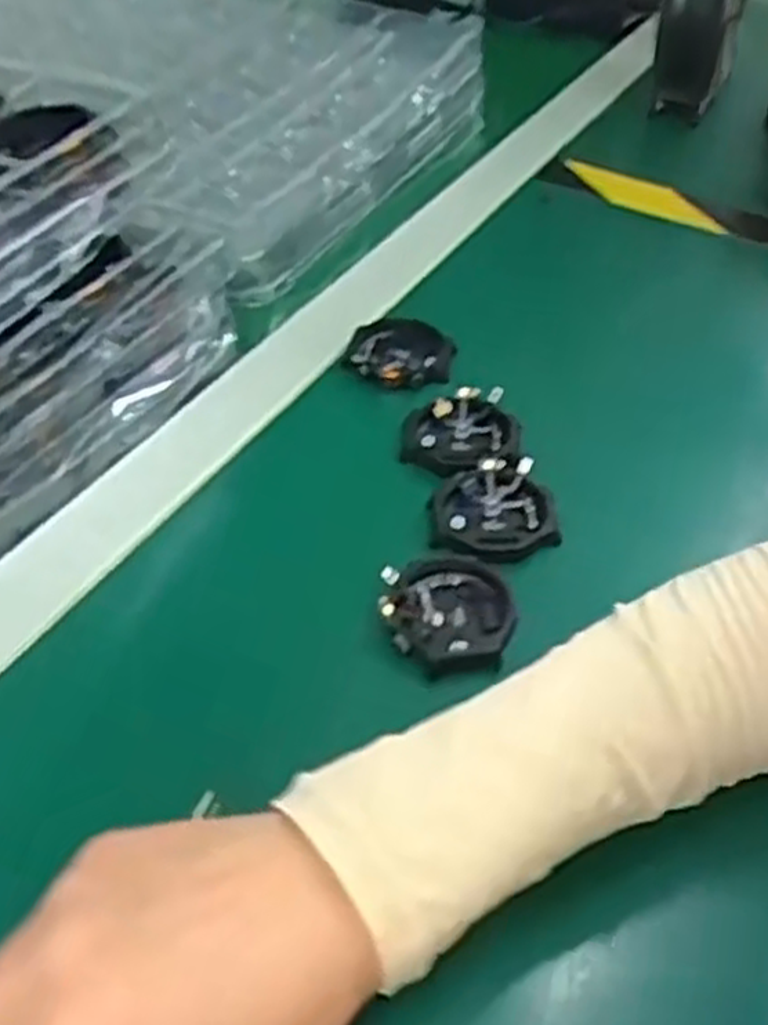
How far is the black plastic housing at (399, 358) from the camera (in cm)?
48.8
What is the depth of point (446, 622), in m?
0.37
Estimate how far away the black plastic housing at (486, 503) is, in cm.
41.0
